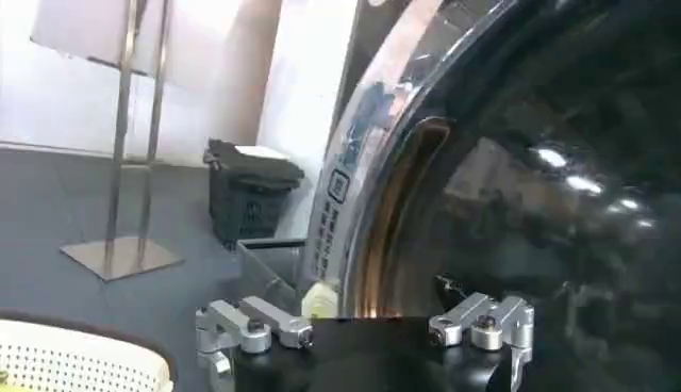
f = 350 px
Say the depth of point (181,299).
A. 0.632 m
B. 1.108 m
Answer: B
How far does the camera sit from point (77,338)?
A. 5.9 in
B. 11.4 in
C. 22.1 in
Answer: C
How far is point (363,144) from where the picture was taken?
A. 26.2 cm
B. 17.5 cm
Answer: A
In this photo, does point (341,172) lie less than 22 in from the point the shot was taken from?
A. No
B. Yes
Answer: B
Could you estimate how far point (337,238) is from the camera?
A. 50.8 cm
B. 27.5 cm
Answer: B
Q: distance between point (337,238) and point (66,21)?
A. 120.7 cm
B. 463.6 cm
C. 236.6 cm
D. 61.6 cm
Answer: A
